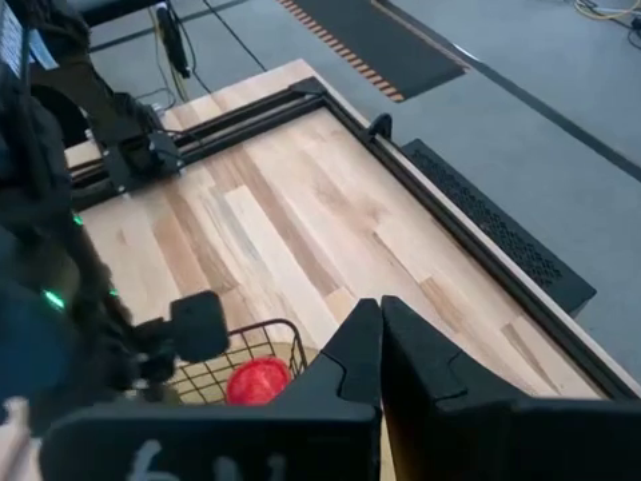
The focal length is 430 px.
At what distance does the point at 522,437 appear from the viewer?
0.038 metres

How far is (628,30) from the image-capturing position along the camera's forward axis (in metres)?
2.522

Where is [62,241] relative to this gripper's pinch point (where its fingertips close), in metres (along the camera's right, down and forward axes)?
(-0.169, -0.018, 0.153)

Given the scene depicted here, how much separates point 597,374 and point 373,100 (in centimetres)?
198.2

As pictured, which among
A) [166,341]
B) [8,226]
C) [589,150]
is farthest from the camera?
[589,150]

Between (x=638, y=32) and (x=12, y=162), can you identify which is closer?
(x=12, y=162)

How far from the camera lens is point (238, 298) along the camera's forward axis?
0.642 meters

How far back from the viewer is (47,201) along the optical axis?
0.824 feet

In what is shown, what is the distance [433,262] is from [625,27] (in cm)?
286.7

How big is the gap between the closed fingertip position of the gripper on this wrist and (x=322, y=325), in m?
0.508

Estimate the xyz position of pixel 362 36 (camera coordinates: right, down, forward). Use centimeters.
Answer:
(26.3, -127.0, 267.0)

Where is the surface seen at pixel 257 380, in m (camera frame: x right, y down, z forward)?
(-0.068, 0.151, 0.467)

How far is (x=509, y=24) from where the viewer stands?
104.70 inches

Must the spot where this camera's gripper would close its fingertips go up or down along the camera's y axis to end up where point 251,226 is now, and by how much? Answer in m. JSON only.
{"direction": "up", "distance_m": 0.042}

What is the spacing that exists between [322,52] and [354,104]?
0.552m

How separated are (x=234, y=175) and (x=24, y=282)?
59.5cm

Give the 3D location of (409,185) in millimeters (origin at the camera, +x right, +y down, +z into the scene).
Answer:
(153, -95, 738)

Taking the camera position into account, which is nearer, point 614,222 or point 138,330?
point 138,330

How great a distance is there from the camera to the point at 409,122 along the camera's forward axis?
7.112ft

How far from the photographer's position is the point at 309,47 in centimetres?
262.9

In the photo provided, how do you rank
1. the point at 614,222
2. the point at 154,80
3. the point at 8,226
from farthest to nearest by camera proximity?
the point at 154,80
the point at 614,222
the point at 8,226

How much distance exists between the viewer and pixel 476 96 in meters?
2.255

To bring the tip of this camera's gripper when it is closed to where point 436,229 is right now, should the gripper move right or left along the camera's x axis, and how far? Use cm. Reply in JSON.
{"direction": "right", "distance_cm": 17.1}

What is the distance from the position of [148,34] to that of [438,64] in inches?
73.10

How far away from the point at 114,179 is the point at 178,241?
178mm

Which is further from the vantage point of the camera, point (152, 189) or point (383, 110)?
point (383, 110)

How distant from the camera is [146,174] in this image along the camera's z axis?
0.785 m
